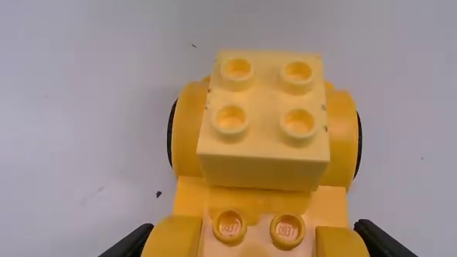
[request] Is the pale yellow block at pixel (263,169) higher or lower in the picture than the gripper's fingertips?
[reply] higher
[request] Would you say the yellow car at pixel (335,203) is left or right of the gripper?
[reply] right
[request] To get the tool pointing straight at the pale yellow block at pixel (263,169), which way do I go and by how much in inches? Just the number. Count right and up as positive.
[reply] (0.1, 1.2)
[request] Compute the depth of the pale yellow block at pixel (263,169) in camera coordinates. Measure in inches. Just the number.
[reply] 3.0
